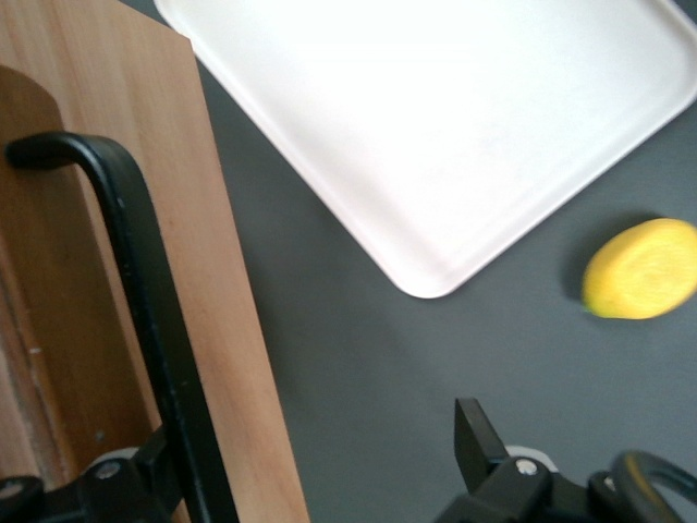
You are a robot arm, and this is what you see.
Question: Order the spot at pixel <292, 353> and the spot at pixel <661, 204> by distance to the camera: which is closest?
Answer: the spot at pixel <661, 204>

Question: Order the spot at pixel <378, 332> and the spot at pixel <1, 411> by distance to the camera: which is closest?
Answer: the spot at pixel <1, 411>

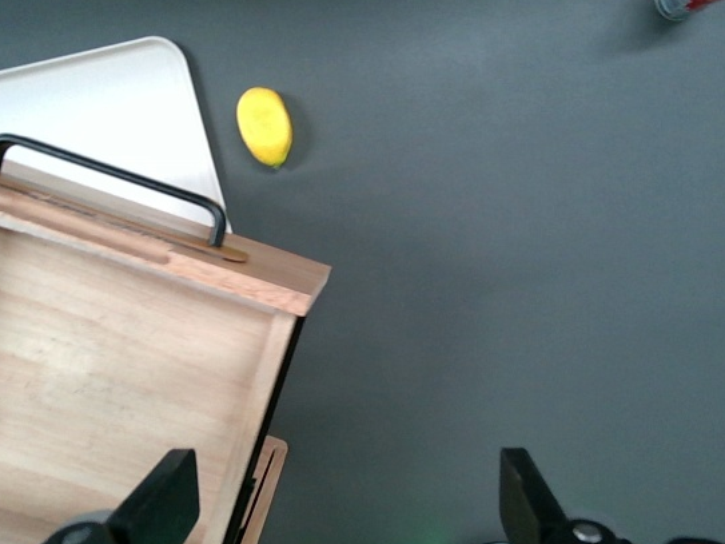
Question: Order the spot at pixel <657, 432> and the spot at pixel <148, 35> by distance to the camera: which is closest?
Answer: the spot at pixel <148, 35>

